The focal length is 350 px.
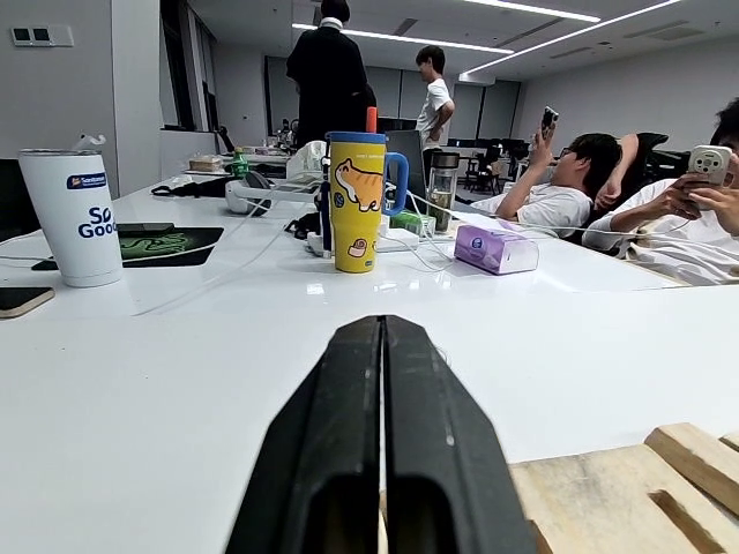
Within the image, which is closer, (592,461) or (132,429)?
(592,461)

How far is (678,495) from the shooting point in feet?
0.615

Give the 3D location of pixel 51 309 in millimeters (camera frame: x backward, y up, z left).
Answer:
(-407, -9, 381)

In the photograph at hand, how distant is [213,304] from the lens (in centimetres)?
44.0

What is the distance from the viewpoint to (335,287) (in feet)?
1.679

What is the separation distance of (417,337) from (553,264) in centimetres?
67.3

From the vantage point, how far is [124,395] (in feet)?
0.909

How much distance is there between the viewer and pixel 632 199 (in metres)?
1.159

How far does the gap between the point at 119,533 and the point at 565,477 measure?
242 millimetres

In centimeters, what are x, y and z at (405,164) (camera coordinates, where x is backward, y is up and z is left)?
(-57.6, 22.8, -4.7)

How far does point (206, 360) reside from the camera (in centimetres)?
32.4

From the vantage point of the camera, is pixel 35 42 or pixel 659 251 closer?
pixel 659 251

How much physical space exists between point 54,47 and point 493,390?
8.181 ft

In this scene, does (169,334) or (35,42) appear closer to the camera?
(169,334)

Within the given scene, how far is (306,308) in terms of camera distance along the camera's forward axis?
1.433 ft

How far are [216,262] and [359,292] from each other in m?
0.272

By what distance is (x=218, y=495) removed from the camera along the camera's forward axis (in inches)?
8.00

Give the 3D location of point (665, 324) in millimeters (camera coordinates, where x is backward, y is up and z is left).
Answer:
(-442, -29, -364)

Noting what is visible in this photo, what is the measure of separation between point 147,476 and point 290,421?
0.688 feet

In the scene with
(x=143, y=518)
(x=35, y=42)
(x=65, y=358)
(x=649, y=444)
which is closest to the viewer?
(x=143, y=518)

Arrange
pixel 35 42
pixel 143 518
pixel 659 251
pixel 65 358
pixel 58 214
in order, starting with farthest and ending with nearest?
pixel 35 42 → pixel 659 251 → pixel 58 214 → pixel 65 358 → pixel 143 518

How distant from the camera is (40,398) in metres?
0.269

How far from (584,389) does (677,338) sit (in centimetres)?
19.7
